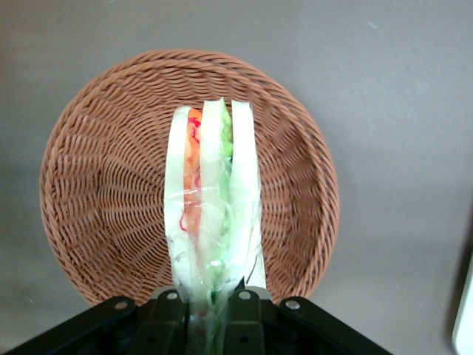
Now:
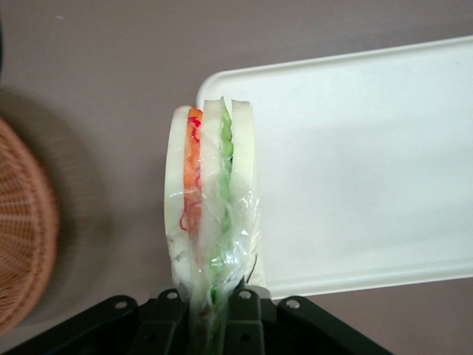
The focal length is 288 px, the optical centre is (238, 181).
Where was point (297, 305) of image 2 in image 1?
on the gripper
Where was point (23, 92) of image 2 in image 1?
[302, 92]
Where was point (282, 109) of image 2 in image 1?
out of view
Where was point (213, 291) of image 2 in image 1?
moved
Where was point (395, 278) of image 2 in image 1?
out of view
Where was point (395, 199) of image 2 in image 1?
out of view
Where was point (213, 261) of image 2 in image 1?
moved
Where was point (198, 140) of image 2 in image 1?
moved
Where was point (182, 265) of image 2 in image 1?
moved
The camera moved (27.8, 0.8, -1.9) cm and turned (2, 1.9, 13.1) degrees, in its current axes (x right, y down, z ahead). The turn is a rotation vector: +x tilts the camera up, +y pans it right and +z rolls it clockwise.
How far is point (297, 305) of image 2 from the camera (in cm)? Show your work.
Match in image 1: it moves with the camera, so can't triangulate
Depth: about 10.7 cm
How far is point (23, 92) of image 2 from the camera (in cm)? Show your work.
Match in image 1: (302, 92)
Lens distortion: small
With the camera's turn undone = (302, 92) rotated by (-2, -1.9, -13.1) degrees = (271, 92)
Shift in x = 271 - 23 = 248 px
Pixels from centre = 271 - 238 = 33 px
Depth = (focal length * move right - pixels from centre * move ahead) / shift = (288 * 27.8 - 33 * (-1.9)) / 248 = (8006.4 - (-62.7)) / 248 = 8069.1 / 248 = 32.5 cm
